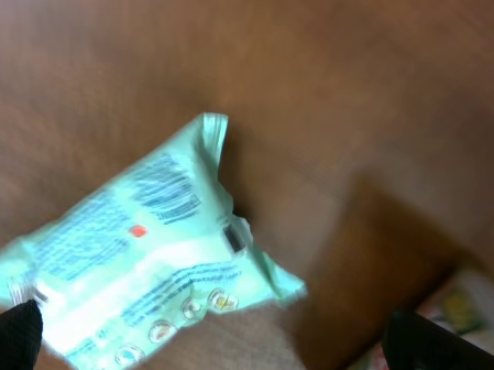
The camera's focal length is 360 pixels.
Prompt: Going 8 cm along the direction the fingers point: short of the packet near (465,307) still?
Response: No

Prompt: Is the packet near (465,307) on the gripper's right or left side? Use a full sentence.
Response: Compared with the jaws, the packet near (465,307) is off to the right.

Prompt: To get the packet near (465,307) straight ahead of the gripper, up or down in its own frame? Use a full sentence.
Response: In the tool frame, the vertical direction toward the packet near (465,307) is down.

